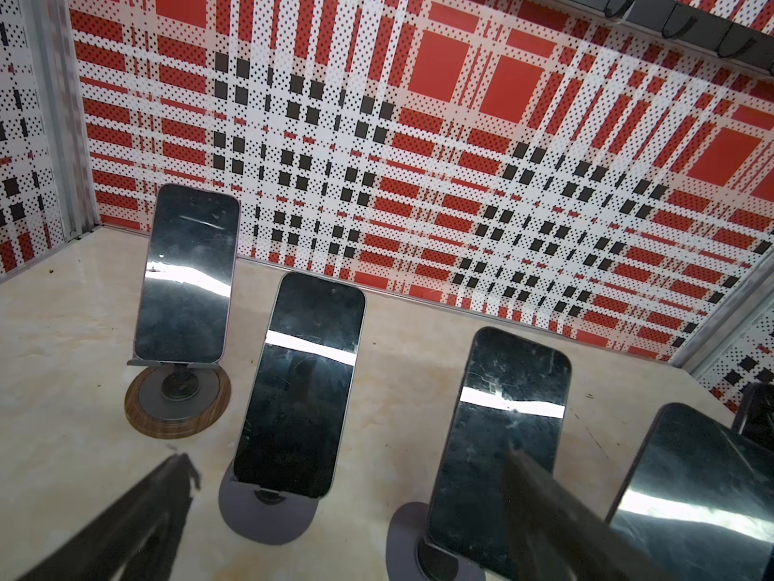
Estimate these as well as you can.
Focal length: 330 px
<question>To bring the scratched phone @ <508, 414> to the grey round-based stand @ <269, 517>, should the robot move it toward the left or the right side of the image?</question>
<answer>left</answer>
<question>quick one: in the image, would the scratched phone go down or up to get to the grey round-based stand @ <269, 517>?</question>
<answer>down</answer>
